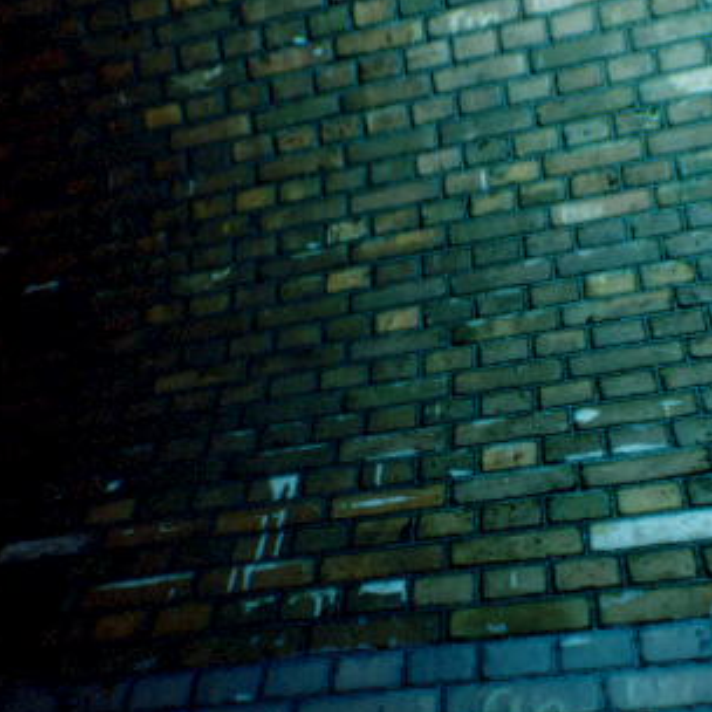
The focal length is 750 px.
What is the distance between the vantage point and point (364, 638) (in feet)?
5.03

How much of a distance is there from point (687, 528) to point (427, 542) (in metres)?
0.58

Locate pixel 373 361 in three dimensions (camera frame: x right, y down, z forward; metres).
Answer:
(0.06, 0.03, 2.21)

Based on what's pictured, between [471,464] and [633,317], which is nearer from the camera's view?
[471,464]

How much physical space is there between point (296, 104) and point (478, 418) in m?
1.37

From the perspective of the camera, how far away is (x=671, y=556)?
56.9 inches

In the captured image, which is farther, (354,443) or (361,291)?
(361,291)

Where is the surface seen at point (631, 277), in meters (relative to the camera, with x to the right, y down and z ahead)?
(0.78, -0.21, 2.10)

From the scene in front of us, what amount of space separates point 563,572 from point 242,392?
1151 millimetres

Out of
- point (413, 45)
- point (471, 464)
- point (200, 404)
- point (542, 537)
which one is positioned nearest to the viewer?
point (542, 537)

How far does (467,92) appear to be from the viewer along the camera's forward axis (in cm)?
258

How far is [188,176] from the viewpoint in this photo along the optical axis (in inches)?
111

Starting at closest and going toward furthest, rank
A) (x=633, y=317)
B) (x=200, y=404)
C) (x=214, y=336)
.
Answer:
(x=633, y=317), (x=200, y=404), (x=214, y=336)

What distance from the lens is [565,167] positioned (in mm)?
2373

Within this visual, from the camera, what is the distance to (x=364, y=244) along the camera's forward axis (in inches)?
97.8

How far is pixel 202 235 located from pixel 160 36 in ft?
2.44

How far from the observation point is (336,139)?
268 cm

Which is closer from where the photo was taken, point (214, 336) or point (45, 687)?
point (45, 687)

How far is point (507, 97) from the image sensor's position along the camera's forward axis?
2.53 metres

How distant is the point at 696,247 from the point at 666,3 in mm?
843

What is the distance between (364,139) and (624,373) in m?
1.23

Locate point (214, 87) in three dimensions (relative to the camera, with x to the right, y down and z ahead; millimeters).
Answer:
(-451, -871, 2875)

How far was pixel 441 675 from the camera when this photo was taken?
140cm
